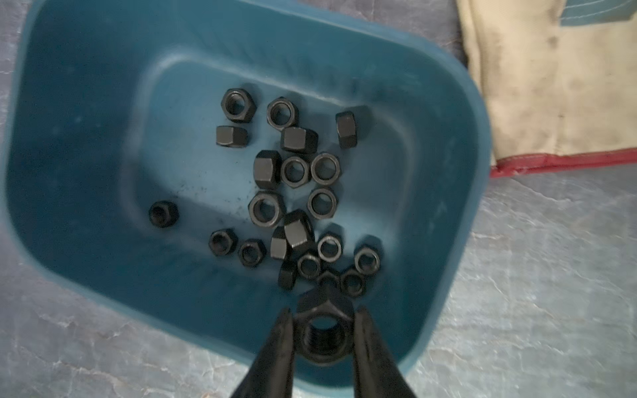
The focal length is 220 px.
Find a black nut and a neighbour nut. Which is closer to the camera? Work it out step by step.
Black nut: at (162, 212), depth ~ 17.5 cm
Neighbour nut: at (299, 140), depth ~ 14.3 cm
Comparison: 14.3 < 17.5
Answer: neighbour nut
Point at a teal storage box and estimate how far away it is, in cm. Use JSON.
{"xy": [127, 69], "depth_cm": 15.9}
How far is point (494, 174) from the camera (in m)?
0.146
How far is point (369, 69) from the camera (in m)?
0.124
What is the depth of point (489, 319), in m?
0.158
